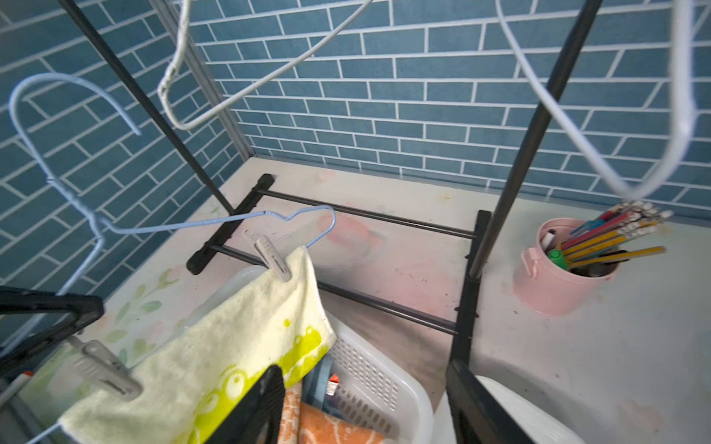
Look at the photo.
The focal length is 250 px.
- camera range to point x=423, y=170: 25.6 inches
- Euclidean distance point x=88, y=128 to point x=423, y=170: 30.3 inches
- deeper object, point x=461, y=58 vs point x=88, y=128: point x=88, y=128
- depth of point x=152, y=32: 24.0 inches
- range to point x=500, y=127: 19.5 inches
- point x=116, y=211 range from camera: 24.0 inches
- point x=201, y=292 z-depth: 21.3 inches
